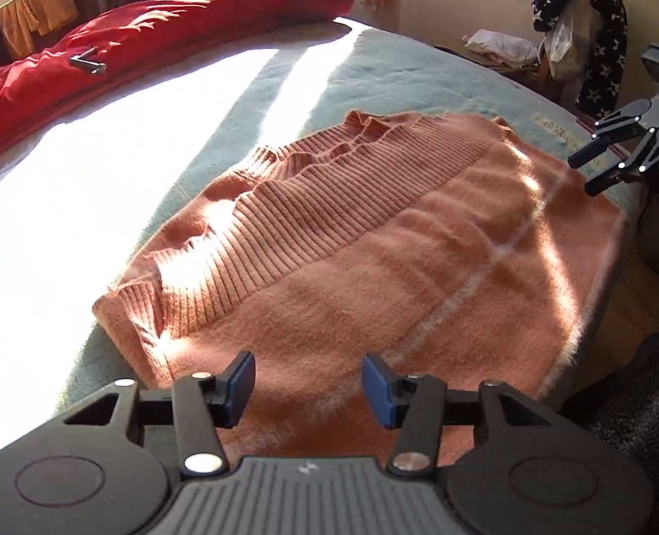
(1) The spot at (87, 234) vs the spot at (448, 359): how much deeper into the scene is the first? Answer in a sentence.
Solution: Depth difference is 8 centimeters.
(2) The folded sweater @ (359, 259) or the spot at (434, 162), farther from camera? Tell me briefly.
Solution: Probably the spot at (434, 162).
(3) From the camera's viewpoint, is the spot at (546, 394) closer in than the spot at (186, 135)?
Solution: yes
(4) how far is the folded sweater @ (359, 259) from the spot at (448, 359) in real life
Tell me briefly.
Solution: About 9 centimeters.
(5) What's the distance to the spot at (581, 116) from the camera position? Tell me briefly.
Solution: Estimated at 99 centimeters.
(6) please estimate depth for the spot at (93, 165)
Tell me briefly.
Solution: 36 centimeters from the camera.
